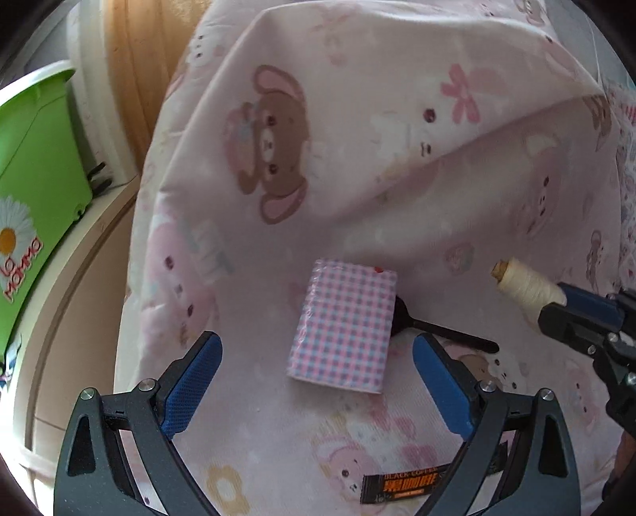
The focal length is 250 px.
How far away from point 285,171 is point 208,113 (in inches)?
2.36

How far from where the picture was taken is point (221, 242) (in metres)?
0.142

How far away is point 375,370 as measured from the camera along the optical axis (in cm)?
11.8

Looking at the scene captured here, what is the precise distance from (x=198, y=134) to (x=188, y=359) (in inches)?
4.54

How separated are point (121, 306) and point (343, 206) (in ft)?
1.290

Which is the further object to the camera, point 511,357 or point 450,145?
point 511,357

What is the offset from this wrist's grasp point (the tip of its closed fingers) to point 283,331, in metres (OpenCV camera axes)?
(-0.021, 0.008, 0.023)

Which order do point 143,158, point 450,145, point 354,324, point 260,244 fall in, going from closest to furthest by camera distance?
point 450,145
point 354,324
point 260,244
point 143,158

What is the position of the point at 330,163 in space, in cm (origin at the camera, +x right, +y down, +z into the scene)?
(0.8, -6.0, 13.4)

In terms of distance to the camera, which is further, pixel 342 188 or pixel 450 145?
pixel 342 188

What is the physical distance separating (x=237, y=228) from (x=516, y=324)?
230 mm

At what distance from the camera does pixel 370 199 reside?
0.138 m

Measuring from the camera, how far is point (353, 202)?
143mm

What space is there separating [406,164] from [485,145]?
4.8 centimetres

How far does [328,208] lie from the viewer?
0.495 feet

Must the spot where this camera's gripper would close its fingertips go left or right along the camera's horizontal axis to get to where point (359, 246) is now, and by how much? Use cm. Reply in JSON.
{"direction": "right", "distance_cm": 2.8}

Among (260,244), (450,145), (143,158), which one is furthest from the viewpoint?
(143,158)

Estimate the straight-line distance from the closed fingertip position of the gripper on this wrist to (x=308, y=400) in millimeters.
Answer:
47

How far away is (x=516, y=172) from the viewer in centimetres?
10.0

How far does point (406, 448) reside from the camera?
106 millimetres

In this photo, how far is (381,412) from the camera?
12.3 centimetres

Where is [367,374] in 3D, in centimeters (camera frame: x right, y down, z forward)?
(2.7, 5.7, 11.8)

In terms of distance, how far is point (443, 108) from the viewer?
87 mm

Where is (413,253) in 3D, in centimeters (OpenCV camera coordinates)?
(6.3, -0.8, 14.9)

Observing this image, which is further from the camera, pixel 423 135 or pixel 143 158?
pixel 143 158

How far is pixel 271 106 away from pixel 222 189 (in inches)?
2.26

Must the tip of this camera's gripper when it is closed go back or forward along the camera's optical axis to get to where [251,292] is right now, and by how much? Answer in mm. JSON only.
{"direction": "forward", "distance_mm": 24}
